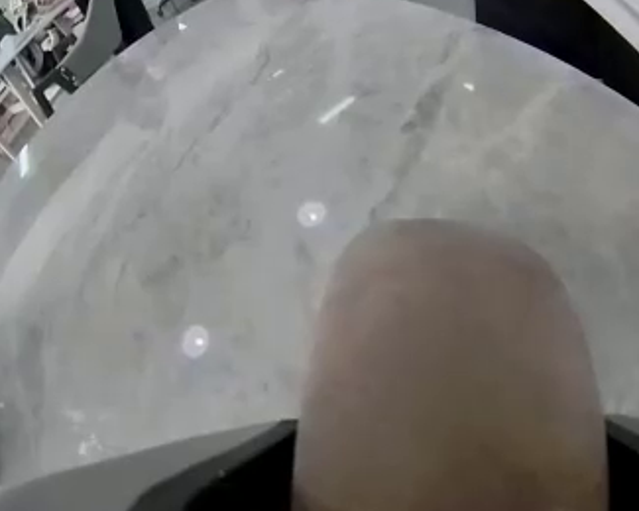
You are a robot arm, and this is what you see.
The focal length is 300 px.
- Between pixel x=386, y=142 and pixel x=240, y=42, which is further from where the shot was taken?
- Pixel x=240, y=42.
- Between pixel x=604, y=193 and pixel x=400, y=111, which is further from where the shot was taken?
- Pixel x=400, y=111.
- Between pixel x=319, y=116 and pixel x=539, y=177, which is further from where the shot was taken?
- Pixel x=319, y=116.
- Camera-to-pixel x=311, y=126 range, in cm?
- Around 16.2 cm.
